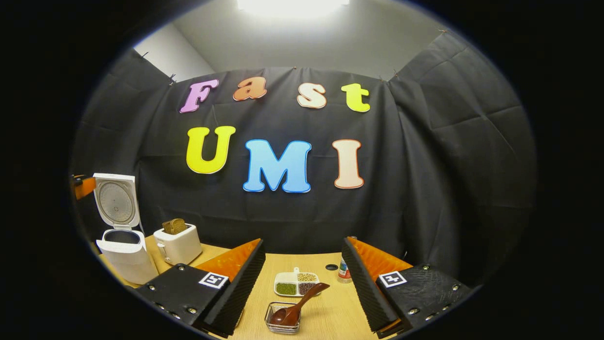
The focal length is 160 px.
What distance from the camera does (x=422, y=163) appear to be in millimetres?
652

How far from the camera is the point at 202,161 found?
0.774 m

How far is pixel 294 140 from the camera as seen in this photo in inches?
33.07

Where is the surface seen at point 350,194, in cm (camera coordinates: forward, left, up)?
(80.2, -25.9, -14.8)

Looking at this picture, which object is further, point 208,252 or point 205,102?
point 205,102

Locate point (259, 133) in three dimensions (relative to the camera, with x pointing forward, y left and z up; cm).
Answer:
(83.4, 23.4, 23.0)

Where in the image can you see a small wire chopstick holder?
(282, 324)

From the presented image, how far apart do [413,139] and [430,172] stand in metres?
0.253

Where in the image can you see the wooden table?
(327, 313)

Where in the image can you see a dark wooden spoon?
[295,308]

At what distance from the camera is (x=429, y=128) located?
632mm

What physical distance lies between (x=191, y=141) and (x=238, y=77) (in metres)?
0.610

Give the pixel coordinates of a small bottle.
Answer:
(345, 271)

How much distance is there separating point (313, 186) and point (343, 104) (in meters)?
0.634

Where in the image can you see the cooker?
(124, 252)

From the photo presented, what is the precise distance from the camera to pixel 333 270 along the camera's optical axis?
0.480m

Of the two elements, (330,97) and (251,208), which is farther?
(330,97)

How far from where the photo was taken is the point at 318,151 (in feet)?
2.749

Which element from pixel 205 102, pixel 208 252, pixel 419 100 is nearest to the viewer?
pixel 208 252

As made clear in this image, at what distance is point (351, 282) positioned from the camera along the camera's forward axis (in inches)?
15.04

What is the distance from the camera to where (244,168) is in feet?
2.615

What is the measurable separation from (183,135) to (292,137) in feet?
2.296

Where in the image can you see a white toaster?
(177, 245)
